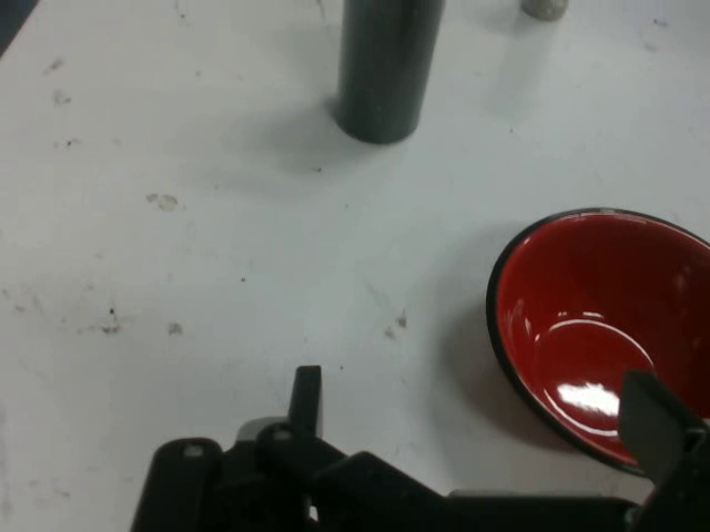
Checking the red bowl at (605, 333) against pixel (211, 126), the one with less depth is the red bowl at (605, 333).
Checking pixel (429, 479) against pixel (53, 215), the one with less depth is pixel (429, 479).
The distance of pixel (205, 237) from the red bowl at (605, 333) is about 25.2 centimetres.
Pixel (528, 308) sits 39.0 centimetres from the camera.
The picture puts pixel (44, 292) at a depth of 39.3 centimetres.
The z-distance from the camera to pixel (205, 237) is 42.5 centimetres.
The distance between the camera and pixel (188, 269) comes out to 41.0 centimetres.
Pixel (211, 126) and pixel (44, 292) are 16.3 centimetres apart.
